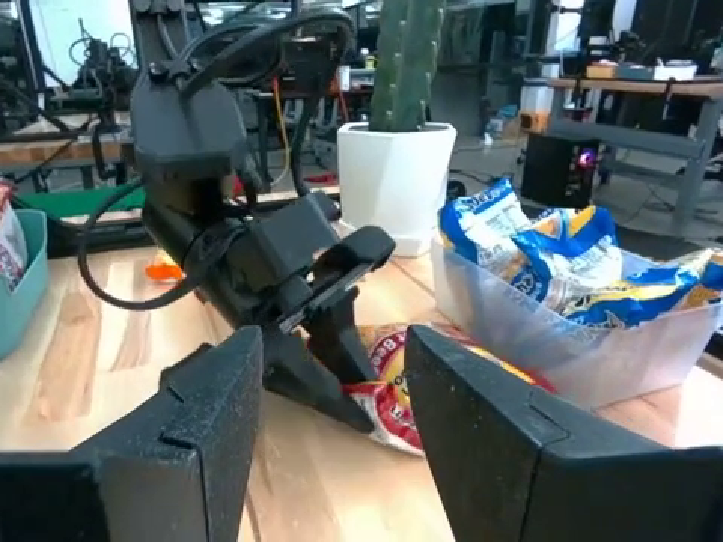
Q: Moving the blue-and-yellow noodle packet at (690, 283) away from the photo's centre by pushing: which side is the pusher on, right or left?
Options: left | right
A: left
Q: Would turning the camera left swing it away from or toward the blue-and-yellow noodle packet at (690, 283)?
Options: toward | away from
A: away from
